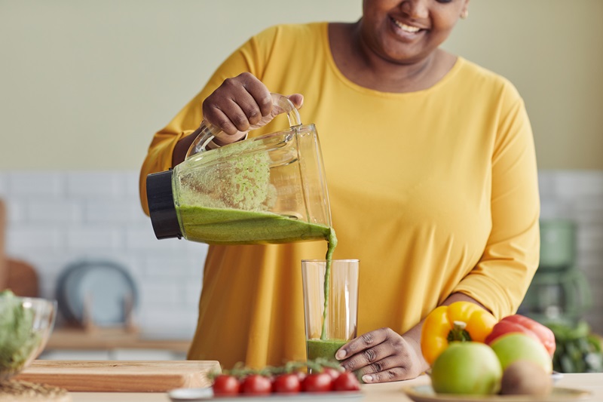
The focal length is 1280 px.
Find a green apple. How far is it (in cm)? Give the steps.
Pixel: (466, 369)
Edge pixels: (431, 371), (502, 369)
Size in pixels = √((502 − 431)² + (371 − 369)²) = 71 px
Real size ≈ 7.4 cm
Depth = focal length × real size ÷ size in pixels = 1280 × 7.4 ÷ 71 = 133.4 cm
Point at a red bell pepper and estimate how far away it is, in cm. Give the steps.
Pixel: (524, 329)
Edge pixels: (494, 325), (554, 336)
Size in pixels = √((554 − 494)² + (336 − 325)²) = 61 px
Real size ≈ 7.2 cm
Depth = focal length × real size ÷ size in pixels = 1280 × 7.2 ÷ 61 = 151.1 cm
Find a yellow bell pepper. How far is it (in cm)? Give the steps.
Pixel: (454, 327)
Edge pixels: (420, 342), (489, 312)
Size in pixels = √((489 − 420)² + (342 − 312)²) = 75 px
Real size ≈ 9.2 cm
Depth = focal length × real size ÷ size in pixels = 1280 × 9.2 ÷ 75 = 157.0 cm
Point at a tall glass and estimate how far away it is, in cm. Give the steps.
Pixel: (330, 307)
Edge pixels: (325, 357), (332, 259)
Size in pixels = √((332 − 325)² + (357 − 259)²) = 98 px
Real size ≈ 12.2 cm
Depth = focal length × real size ÷ size in pixels = 1280 × 12.2 ÷ 98 = 159.3 cm
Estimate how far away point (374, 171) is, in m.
1.885
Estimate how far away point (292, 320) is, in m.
1.861
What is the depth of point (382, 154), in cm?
190.2
